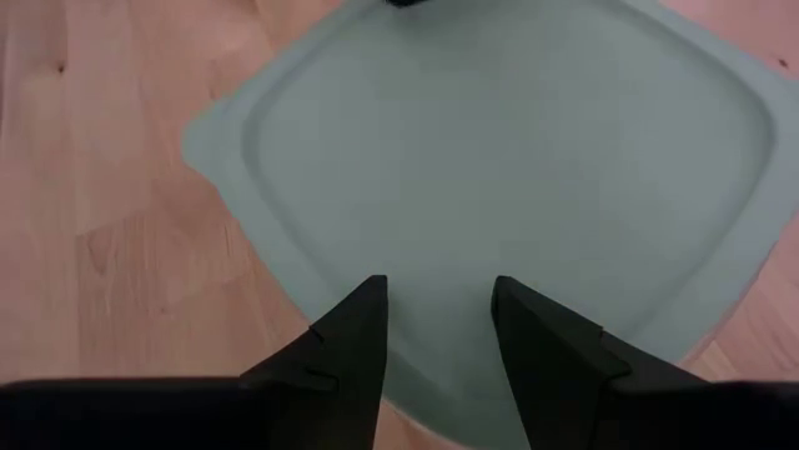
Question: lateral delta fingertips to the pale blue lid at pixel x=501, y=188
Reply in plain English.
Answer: I'd say 26 mm right.

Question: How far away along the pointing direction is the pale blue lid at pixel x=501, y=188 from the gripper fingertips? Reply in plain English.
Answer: Roughly 48 mm.

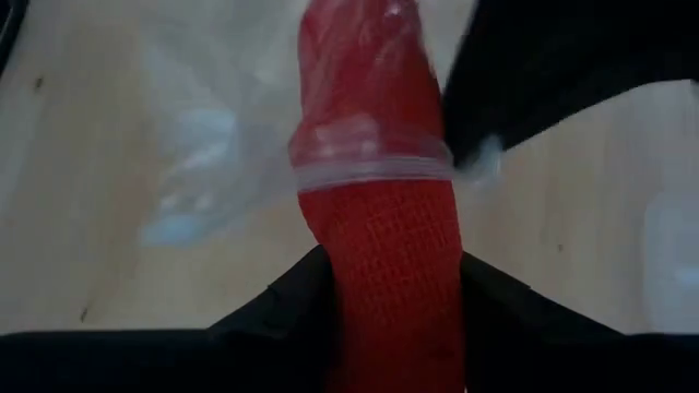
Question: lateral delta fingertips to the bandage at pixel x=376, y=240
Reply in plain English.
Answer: I'd say 5 mm left.

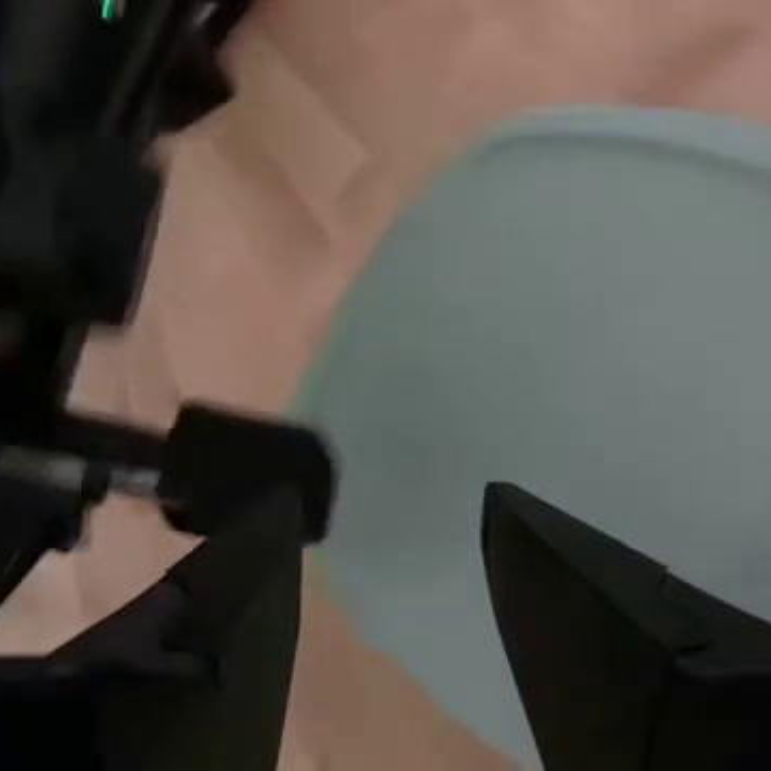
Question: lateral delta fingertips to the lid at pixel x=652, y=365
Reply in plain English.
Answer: I'd say 96 mm right.

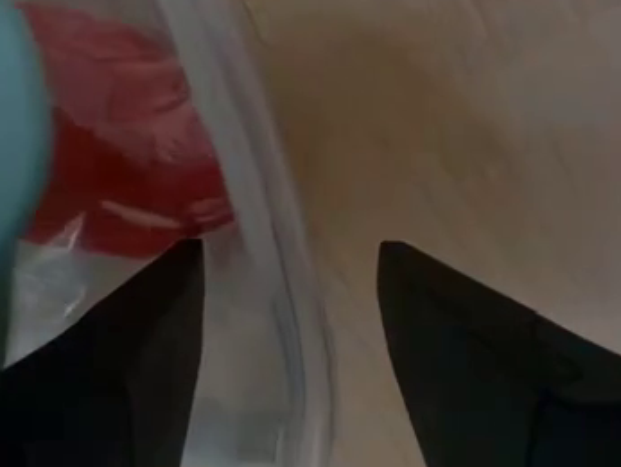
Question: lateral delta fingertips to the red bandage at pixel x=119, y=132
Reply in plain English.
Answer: I'd say 37 mm left.

